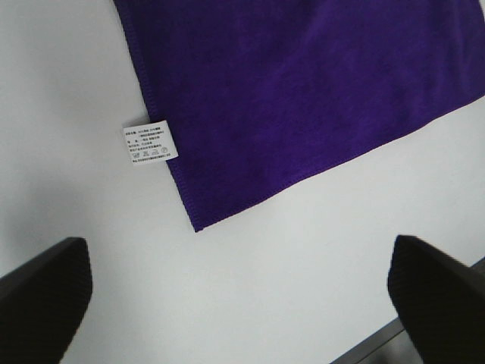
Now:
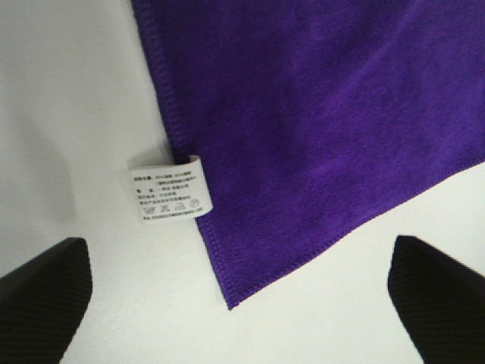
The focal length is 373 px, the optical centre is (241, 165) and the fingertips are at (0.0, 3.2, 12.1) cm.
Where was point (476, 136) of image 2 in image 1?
[391, 118]
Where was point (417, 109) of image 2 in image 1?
[332, 97]
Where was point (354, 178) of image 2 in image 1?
[285, 144]
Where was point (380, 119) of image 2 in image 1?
[301, 103]
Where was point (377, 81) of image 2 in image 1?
[295, 77]
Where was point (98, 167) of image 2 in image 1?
[104, 127]
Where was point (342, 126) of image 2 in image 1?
[271, 107]
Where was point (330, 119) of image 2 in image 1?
[262, 102]
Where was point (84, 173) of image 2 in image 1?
[96, 130]
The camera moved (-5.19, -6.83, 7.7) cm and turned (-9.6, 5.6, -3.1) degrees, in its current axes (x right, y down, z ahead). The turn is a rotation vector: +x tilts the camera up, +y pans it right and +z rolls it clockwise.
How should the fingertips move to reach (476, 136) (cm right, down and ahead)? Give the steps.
In image 1: (391, 118)
Lens distortion: small
Without the rotation = (391, 118) rotated by (9.6, -5.6, 3.1) degrees = (358, 63)
Parallax in x = 358 - 476 = -118 px
Pixels from centre = 358 - 241 = 117 px
Depth = (focal length * move right - pixels from centre * move ahead) / parallax = (373 * (-5.19) - 117 * 7.7) / (-118) = (-1935.87 - 900.9) / (-118) = -2836.77 / (-118) = 24.0 cm
Right of the camera ~ 14.9 cm
Down from the camera ~ -1.9 cm
Offset = (right, down, depth) - fingertips = (14.9, -1.9, 24.0) - (0.0, 3.2, 12.1) = (14.9, -5.1, 11.9) cm
Between the fingers? no
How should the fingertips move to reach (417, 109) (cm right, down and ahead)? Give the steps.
In image 1: (332, 97)
Lens distortion: small
Without the rotation = (332, 97) rotated by (9.6, -5.6, 3.1) degrees = (303, 36)
Parallax in x = 303 - 417 = -114 px
Pixels from centre = 303 - 241 = 62 px
Depth = (focal length * move right - pixels from centre * move ahead) / parallax = (373 * (-5.19) - 62 * 7.7) / (-114) = (-1935.87 - 477.4) / (-114) = -2413.27 / (-114) = 21.2 cm
Right of the camera = (x - centre x) * depth / focal length = (417 - 241) * 21.2 / 373 = 10.0 cm
Down from the camera = (y - centre y) * depth / focal length = (109 - 165) * 21.2 / 373 = -3.2 cm
Offset = (right, down, depth) - fingertips = (10.0, -3.2, 21.2) - (0.0, 3.2, 12.1) = (10.0, -6.4, 9.1) cm
Between the fingers? no
